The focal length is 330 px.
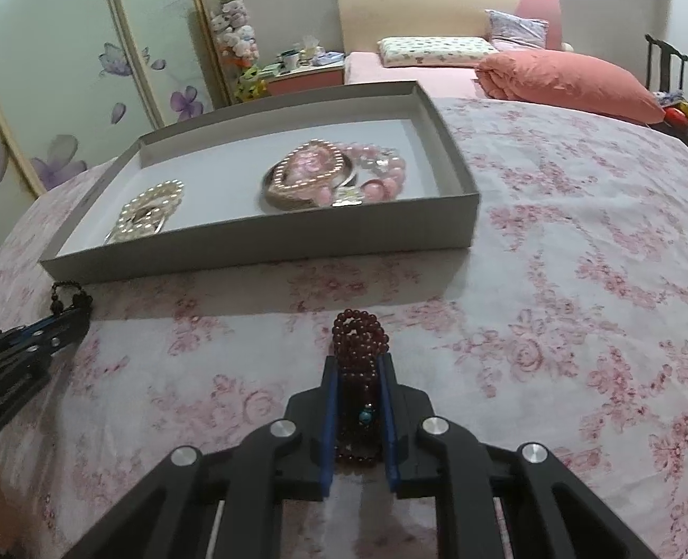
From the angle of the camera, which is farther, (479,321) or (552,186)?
(552,186)

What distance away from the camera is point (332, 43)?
1711 millimetres

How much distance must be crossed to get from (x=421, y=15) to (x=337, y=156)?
205.8 cm

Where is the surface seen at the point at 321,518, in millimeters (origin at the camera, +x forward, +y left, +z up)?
(94, 9, -86)

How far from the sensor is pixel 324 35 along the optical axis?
5.492ft

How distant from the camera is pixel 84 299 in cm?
17.5

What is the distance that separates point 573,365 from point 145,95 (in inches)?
69.57

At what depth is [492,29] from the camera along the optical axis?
1.417m

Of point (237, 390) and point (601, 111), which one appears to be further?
point (601, 111)

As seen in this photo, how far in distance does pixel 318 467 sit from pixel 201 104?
2170mm

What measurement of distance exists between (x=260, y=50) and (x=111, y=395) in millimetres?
2304

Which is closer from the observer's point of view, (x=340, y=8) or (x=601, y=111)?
(x=601, y=111)

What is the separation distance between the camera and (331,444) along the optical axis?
0.250 ft

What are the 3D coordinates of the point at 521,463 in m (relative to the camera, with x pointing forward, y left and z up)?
(0.060, -0.042, -0.043)

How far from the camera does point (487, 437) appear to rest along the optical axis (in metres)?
0.103

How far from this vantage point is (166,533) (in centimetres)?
4.2

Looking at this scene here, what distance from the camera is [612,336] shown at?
116 millimetres

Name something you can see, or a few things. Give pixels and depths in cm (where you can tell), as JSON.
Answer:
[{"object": "dark red bead bracelet", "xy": [358, 336]}, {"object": "table", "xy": [598, 237], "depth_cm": 15.7}]
